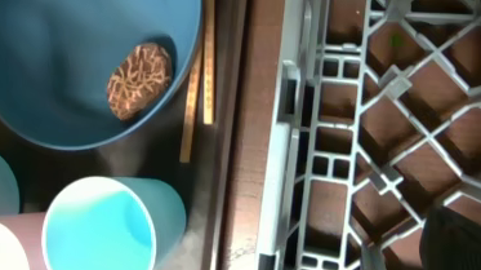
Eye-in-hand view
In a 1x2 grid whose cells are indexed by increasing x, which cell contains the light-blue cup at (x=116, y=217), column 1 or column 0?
column 0
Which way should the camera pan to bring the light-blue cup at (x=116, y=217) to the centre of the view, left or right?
left
